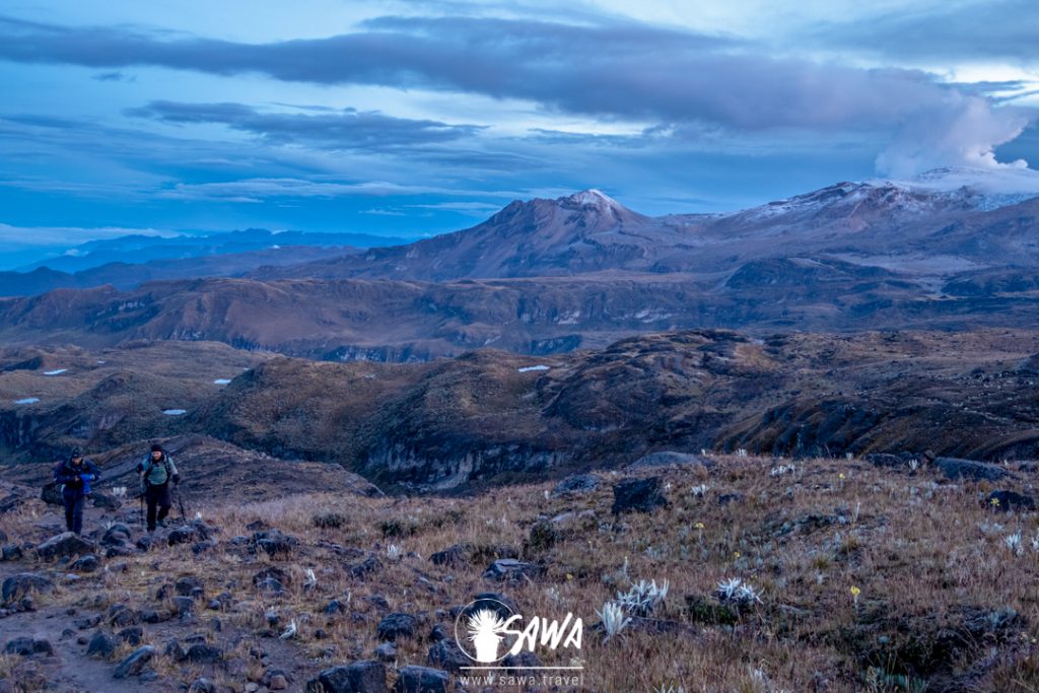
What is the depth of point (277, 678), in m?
8.156
